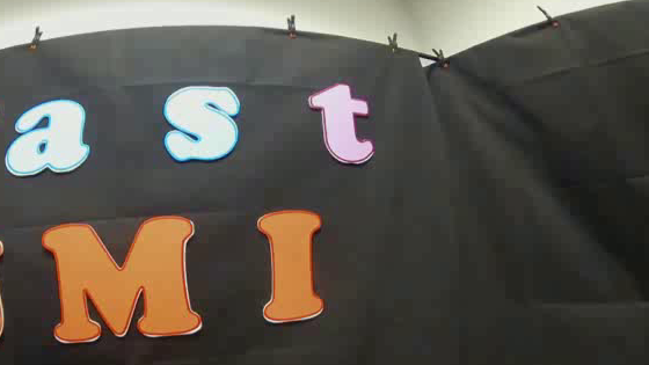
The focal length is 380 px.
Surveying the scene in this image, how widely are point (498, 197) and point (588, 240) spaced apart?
33.3cm

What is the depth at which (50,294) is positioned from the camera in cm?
70.9

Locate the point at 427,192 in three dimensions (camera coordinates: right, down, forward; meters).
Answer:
(0.332, 0.025, 1.213)

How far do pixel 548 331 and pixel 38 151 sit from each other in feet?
4.989

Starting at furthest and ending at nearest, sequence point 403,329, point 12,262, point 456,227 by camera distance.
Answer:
point 456,227 → point 403,329 → point 12,262

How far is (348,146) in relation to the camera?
3.744 ft

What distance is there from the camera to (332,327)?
3.144 ft

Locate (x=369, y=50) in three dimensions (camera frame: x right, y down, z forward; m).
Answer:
(0.172, -0.566, 1.316)

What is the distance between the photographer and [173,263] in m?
0.850

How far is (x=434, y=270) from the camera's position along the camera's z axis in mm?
1129

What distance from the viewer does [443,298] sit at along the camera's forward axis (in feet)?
3.648

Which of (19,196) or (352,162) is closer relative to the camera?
(19,196)

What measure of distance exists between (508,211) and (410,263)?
374 mm

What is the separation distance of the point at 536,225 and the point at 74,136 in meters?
1.319

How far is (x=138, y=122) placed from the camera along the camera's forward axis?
91.7cm

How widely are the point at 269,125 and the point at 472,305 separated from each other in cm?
87.9

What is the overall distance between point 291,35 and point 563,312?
1.271 m

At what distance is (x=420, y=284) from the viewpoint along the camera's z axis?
1095mm

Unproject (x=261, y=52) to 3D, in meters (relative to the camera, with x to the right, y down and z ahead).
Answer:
(-0.176, -0.481, 1.128)

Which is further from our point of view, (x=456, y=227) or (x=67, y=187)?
(x=456, y=227)

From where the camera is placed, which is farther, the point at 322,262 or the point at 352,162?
the point at 352,162

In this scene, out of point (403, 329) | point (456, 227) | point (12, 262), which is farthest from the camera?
point (456, 227)

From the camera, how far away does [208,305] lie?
0.855 metres
